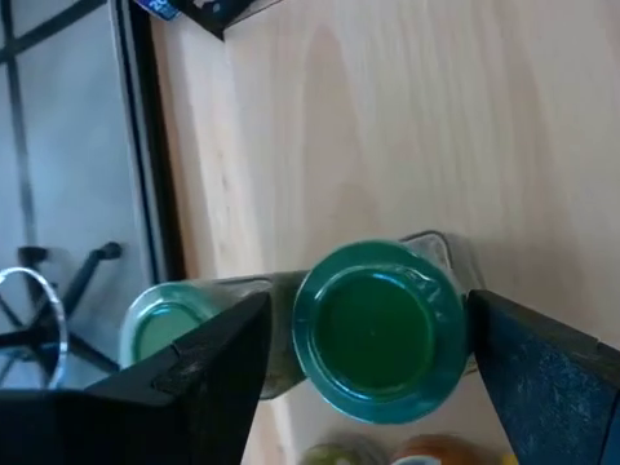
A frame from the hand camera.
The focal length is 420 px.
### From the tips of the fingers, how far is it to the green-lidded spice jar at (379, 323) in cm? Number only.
0.9

